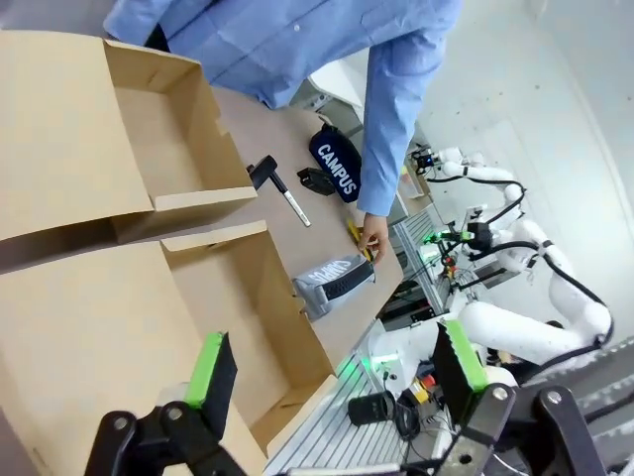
Prompt: Length of the straight line joining the surface at column 172, row 104 and the surface at column 579, row 15 (cm)?
Response: Straight line: 372.0 cm.

Prompt: how much behind the surface at column 78, row 414 is the surface at column 531, row 41
[cm]
Response: The surface at column 531, row 41 is farther by 248.9 cm.

Prompt: Say which is nearer to the lens: the surface at column 579, row 15 or the surface at column 172, row 104.
Response: The surface at column 172, row 104, I think.

Prompt: depth from camera for the surface at column 589, row 277
[cm]
Response: Around 289.4 cm.

